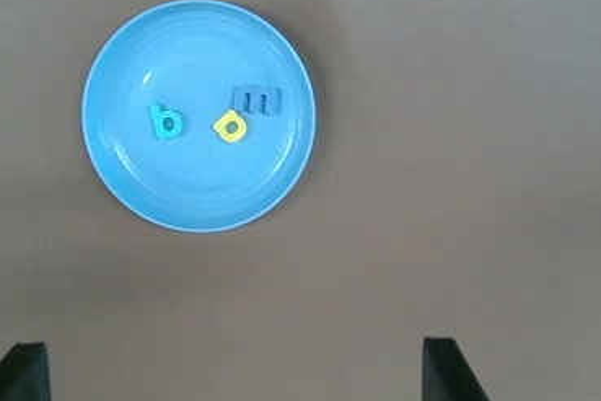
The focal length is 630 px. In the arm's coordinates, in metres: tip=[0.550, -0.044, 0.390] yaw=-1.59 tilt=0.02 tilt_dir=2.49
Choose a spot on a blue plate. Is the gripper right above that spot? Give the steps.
Blue plate: pixel (193, 61)
Where the gripper would land: (273, 136)
Gap right in the picture ≈ -0.069 m
Gap up in the picture ≈ 0.067 m
Picture right, in the arm's axes = (cos(yaw), sin(yaw)) = (cos(-1.59), sin(-1.59)) = (-0.019, -1.000)
Picture up, in the arm's axes = (-sin(yaw), cos(yaw)) = (1.000, -0.019)
Move = gap right × picture right + gap up × picture up = -0.069 × (-0.019, -1.000) + 0.067 × (1.000, -0.019) = (0.068, 0.068) m
Goal = tip + move = (0.550, -0.044) + (0.068, 0.068) = (0.618, 0.024) m
Distance to move = √(0.068² + 0.068²) = 0.096 m
Lined up (within 0.02 m)? 0.096 ≥ 0.02, so no
